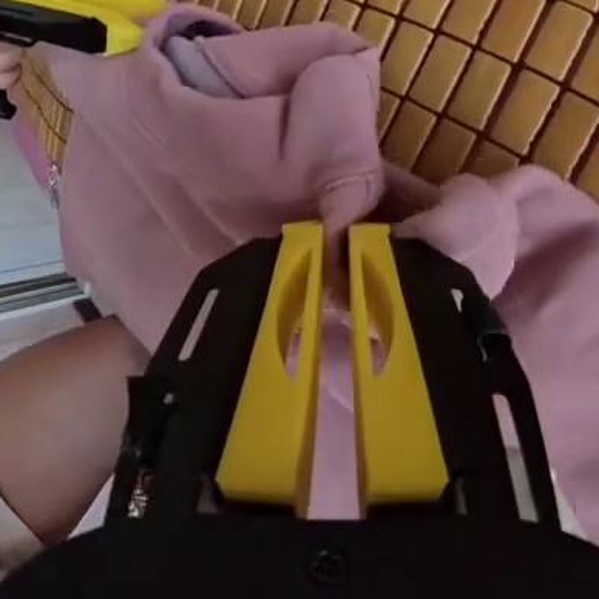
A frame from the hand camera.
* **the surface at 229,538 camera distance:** 0.054 meters
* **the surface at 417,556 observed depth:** 0.050 meters
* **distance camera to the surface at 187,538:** 0.054 meters
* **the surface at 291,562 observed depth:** 0.051 meters
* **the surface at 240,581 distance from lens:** 0.049 meters
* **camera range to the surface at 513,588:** 0.044 meters
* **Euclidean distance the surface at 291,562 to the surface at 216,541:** 0.010 meters
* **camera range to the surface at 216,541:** 0.053 meters
